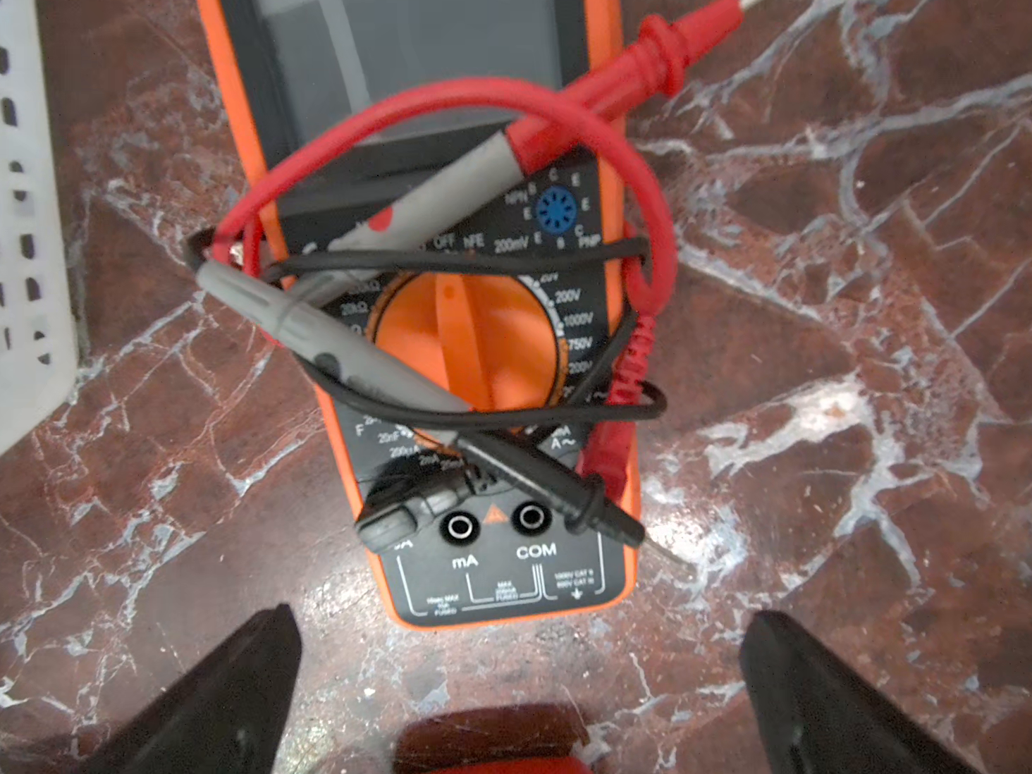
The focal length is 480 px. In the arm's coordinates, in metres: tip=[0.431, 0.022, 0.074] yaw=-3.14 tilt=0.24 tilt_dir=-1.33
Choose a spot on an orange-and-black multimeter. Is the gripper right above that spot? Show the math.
Orange-and-black multimeter: at (342, 19)
Going straight down, the gripper lands at: (525, 532)
Gap right in the picture ≈ -0.036 m
Gap up in the picture ≈ 0.109 m
Picture right, in the arm's axes = (cos(yaw), sin(yaw)) = (cos(-3.14), sin(-3.14)) = (-1.000, -0.002)
Picture up, in the arm's axes = (-sin(yaw), cos(yaw)) = (0.002, -1.000)
Move = gap right * picture right + gap up * picture up = -0.036 * (-1.000, -0.002) + 0.109 * (0.002, -1.000) = (0.036, -0.109) m
New position = tip + move = (0.431, 0.022) + (0.036, -0.109) = (0.467, -0.087) m
Length of the move = sqrt(0.036^2 + (-0.109)^2) = 0.115 m
Lined up (within 0.02 m)? 0.115 >= 0.02, so no
